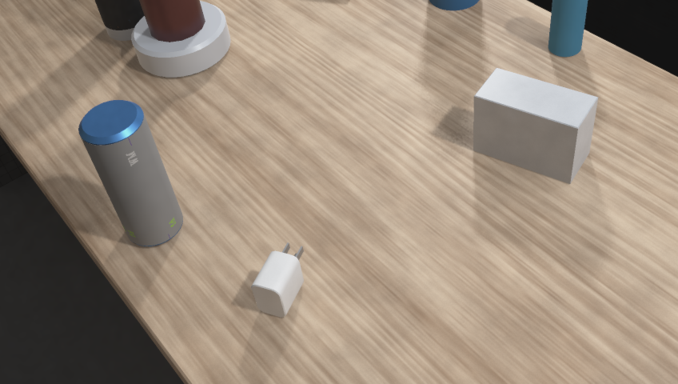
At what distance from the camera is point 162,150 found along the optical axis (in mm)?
804

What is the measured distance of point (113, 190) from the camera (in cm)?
66.0

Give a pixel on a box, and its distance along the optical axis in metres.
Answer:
(533, 124), 0.685 metres

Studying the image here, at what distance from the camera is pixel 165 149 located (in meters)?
0.80

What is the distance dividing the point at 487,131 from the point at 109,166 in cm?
33.4

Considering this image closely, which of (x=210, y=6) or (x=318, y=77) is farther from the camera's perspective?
(x=210, y=6)

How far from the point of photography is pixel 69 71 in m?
0.92

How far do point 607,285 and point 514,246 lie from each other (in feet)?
0.27

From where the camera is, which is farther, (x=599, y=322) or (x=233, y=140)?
(x=233, y=140)

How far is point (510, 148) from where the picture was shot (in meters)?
0.72

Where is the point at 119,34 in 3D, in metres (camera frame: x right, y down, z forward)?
(-0.261, -0.187, 0.941)

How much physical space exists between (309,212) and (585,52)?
35.0 cm

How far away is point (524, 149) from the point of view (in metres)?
0.71

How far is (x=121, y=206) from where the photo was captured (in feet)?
2.21

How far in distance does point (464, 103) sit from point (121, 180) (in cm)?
35.0

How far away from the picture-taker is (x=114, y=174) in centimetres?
64.3

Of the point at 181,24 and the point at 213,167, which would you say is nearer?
the point at 213,167

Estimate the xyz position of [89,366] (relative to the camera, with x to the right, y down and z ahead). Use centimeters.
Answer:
(-43.1, 30.1, 136.3)
